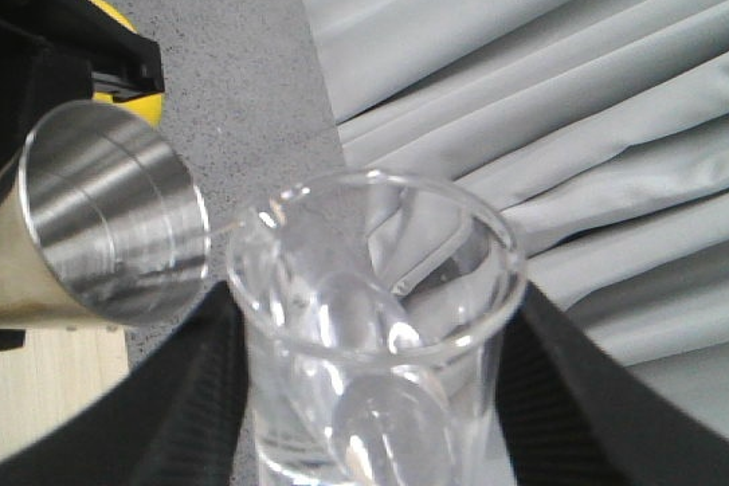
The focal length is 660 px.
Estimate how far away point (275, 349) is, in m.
0.10
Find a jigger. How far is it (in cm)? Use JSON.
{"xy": [87, 231], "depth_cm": 14.2}
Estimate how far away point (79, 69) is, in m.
0.17
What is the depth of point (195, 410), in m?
0.08
